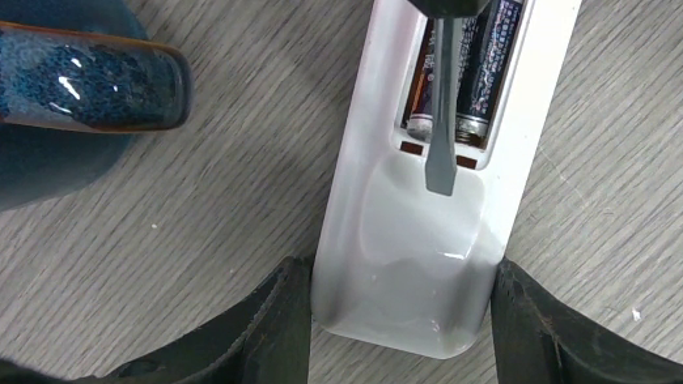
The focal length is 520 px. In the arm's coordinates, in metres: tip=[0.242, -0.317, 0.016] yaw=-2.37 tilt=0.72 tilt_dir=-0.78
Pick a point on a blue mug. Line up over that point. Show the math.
Blue mug: pixel (84, 82)
Where the gripper would land: (404, 271)
Gap right in the picture ≈ -0.044 m
Gap up in the picture ≈ 0.048 m
Picture right, in the arm's axes = (cos(yaw), sin(yaw)) = (cos(-2.37), sin(-2.37)) = (-0.717, -0.697)
Picture up, in the arm's axes = (-sin(yaw), cos(yaw)) = (0.697, -0.717)
Move = gap right * picture right + gap up * picture up = -0.044 * (-0.717, -0.697) + 0.048 * (0.697, -0.717) = (0.065, -0.004) m
Goal = tip + move = (0.242, -0.317) + (0.065, -0.004) = (0.307, -0.321) m
Length of the move = sqrt(0.065^2 + (-0.004)^2) = 0.065 m
Lined up to begin with (within 0.02 m)? 0.065 >= 0.02, so no
